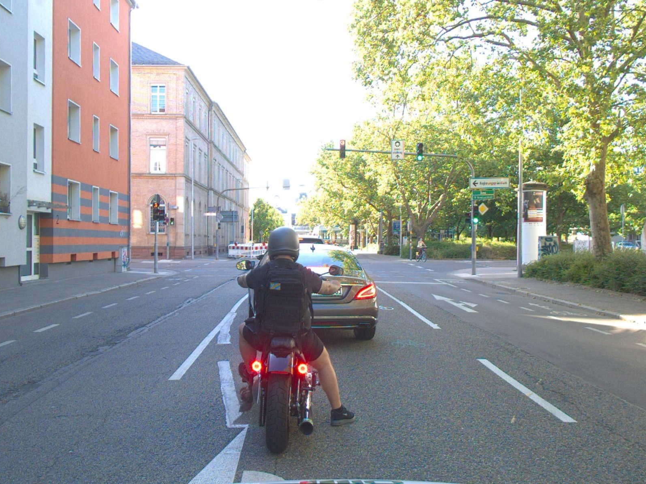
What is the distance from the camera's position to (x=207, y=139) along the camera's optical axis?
58562 mm

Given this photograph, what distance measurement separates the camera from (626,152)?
22.4 metres

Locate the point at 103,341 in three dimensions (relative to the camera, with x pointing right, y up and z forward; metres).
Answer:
(-3.44, -1.50, 10.22)

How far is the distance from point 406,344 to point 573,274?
552 inches

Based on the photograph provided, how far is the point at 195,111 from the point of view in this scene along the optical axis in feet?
176

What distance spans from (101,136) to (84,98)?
8.10 ft

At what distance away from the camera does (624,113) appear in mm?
23200

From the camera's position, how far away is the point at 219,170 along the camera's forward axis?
6632cm

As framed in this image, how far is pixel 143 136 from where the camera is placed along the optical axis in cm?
4794

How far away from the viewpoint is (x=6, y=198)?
18517mm

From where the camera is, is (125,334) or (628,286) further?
(628,286)

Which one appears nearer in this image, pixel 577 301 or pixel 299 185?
pixel 577 301

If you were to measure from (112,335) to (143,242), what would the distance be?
38.5 metres

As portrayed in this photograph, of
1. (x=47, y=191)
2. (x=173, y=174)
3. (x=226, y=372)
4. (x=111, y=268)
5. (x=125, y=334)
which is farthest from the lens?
(x=173, y=174)

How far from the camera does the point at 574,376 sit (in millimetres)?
7655

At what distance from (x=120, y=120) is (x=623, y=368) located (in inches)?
1015

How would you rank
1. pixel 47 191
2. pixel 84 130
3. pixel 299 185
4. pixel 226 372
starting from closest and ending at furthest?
pixel 226 372
pixel 47 191
pixel 84 130
pixel 299 185

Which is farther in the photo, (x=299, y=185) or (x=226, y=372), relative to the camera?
(x=299, y=185)

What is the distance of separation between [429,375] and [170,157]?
43.0 meters

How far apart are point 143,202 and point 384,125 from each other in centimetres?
1977

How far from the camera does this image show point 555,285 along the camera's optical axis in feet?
70.7

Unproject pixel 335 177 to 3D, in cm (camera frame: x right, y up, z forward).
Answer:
(143, 726, 7703)

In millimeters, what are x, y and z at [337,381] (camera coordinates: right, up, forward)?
(120, -1092, 5360)
